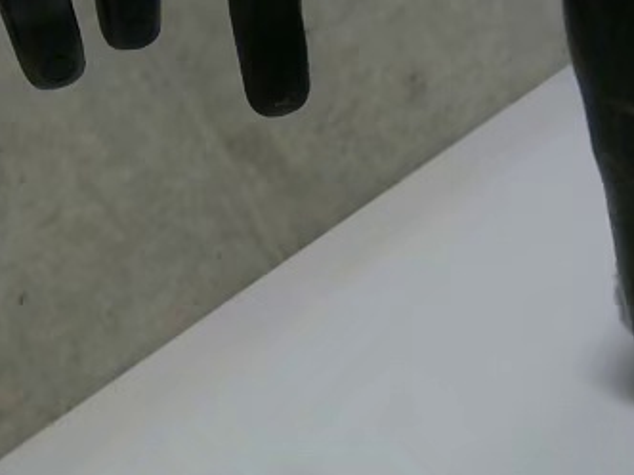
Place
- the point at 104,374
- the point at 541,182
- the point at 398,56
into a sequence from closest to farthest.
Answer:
the point at 541,182 < the point at 104,374 < the point at 398,56

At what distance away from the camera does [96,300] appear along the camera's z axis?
2.043 ft

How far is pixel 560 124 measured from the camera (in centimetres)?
63.2

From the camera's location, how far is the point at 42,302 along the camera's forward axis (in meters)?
0.605

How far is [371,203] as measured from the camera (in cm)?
71.8

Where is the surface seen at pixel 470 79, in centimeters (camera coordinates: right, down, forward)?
(15.5, -16.1, 78.6)

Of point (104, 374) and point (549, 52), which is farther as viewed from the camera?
point (549, 52)

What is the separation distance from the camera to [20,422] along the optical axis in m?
0.594

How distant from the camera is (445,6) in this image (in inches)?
30.46

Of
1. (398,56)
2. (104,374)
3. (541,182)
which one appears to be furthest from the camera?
(398,56)

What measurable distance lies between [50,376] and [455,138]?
17.81 inches

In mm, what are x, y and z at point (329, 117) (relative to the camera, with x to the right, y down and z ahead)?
(11, -113, 718)

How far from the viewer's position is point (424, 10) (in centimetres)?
76.3

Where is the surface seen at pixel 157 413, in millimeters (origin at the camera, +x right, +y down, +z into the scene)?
(-109, 120, 499)

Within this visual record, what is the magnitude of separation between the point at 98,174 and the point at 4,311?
0.450 ft

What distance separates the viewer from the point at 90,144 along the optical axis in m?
0.623

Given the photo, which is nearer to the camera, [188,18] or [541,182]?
[541,182]

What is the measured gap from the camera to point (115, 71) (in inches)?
24.90

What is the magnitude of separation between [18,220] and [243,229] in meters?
0.195

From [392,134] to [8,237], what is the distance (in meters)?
0.371

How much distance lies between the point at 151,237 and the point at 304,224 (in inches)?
5.70

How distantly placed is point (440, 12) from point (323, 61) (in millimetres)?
142
